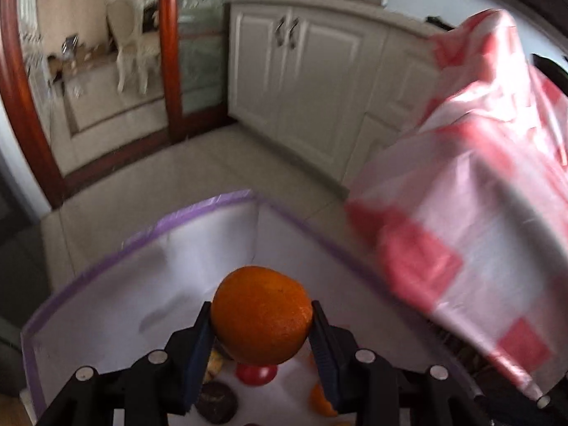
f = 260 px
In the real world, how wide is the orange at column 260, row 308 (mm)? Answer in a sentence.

Measured across, the orange at column 260, row 308 comes to 42 mm.

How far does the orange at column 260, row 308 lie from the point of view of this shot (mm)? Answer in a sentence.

The distance from the camera to the orange at column 260, row 308 is 99 mm.

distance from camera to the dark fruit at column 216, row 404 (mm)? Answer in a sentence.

The picture puts the dark fruit at column 216, row 404 at a depth of 203 mm.

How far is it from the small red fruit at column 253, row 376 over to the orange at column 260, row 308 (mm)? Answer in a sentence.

In the real scene, the small red fruit at column 253, row 376 and the orange at column 260, row 308 are separated by 150 mm, point to point.

